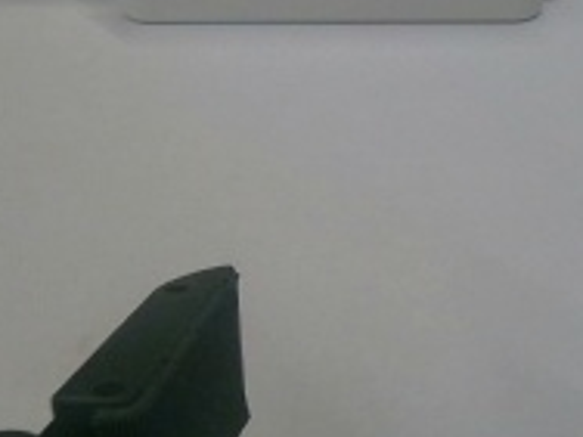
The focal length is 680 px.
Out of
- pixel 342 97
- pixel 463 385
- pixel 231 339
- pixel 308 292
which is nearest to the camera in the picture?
pixel 231 339

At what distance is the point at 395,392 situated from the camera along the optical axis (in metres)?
0.179

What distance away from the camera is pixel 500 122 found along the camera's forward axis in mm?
263

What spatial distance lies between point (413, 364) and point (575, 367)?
4.6 cm

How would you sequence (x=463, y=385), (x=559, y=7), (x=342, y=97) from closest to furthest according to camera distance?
(x=463, y=385) → (x=342, y=97) → (x=559, y=7)

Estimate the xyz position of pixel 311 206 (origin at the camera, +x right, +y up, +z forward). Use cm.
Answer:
(0.8, 0.4, 23.5)

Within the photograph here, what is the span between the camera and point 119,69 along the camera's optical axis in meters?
0.305

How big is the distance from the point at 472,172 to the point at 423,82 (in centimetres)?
6.0

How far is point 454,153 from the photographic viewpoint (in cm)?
25.1

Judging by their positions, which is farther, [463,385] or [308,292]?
[308,292]

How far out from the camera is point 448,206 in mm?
230

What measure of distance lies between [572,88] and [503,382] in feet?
0.507

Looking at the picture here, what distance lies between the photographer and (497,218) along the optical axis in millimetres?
225

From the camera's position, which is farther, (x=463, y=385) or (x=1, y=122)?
(x=1, y=122)

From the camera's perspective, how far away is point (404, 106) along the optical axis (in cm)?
27.4

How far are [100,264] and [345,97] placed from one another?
120 mm

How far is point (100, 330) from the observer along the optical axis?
20.3 centimetres

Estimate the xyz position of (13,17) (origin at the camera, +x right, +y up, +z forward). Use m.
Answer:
(-0.128, 0.094, 0.344)

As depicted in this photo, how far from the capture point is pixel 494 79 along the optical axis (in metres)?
0.285

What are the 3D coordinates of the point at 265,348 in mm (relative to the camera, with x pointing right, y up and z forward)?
(-7, -37, 193)

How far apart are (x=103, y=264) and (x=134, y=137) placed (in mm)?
65

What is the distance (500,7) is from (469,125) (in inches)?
3.32

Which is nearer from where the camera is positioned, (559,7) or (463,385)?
(463,385)
